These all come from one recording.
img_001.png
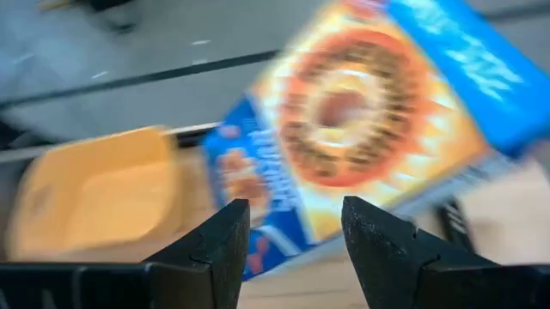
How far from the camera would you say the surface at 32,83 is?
It's 1986 mm away.
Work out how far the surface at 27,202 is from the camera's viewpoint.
The surface at 27,202 sits about 371 mm away.
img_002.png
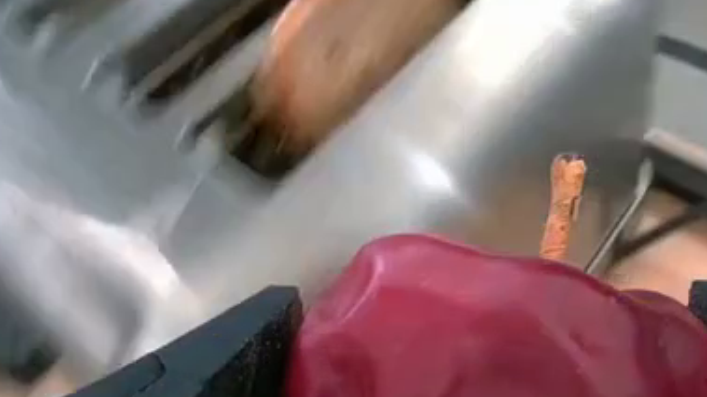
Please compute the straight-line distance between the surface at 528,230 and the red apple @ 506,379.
Around 137 mm.
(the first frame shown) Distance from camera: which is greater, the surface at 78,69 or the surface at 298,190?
The farther one is the surface at 78,69.
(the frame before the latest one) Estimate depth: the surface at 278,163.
That's 294 mm.
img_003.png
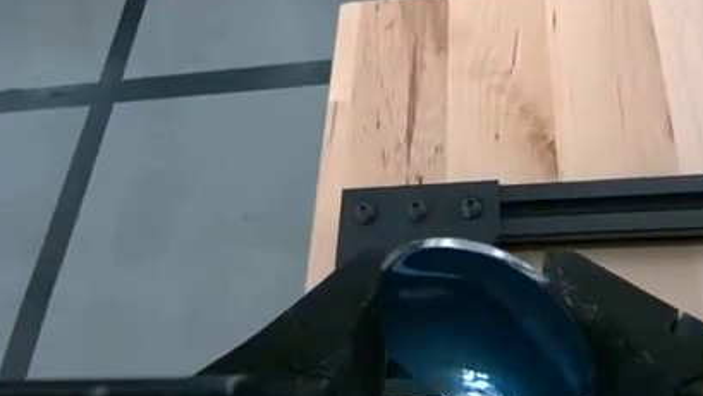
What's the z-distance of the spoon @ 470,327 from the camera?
About 92 mm.
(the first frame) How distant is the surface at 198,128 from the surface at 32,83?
Roughly 2280 mm.
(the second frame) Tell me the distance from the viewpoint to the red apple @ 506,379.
About 74 mm from the camera.
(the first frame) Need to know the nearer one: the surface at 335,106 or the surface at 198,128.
Looks like the surface at 335,106.
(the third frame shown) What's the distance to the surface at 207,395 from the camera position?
I'd say 37 mm.
